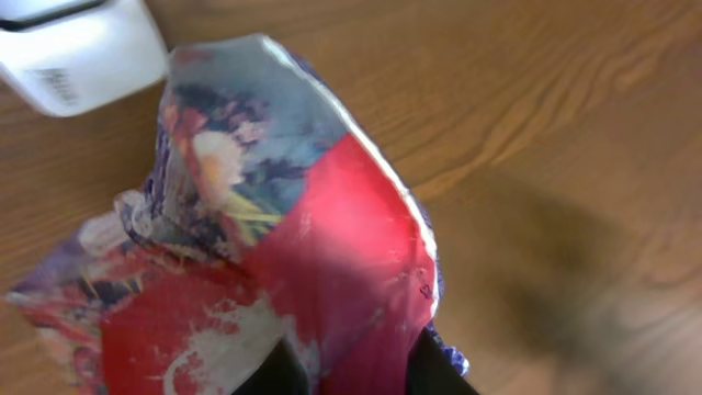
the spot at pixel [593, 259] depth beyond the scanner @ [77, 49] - 0.15 m.
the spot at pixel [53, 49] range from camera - 0.21 m.
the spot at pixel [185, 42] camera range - 0.29 m.
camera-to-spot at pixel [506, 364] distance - 0.31 m.
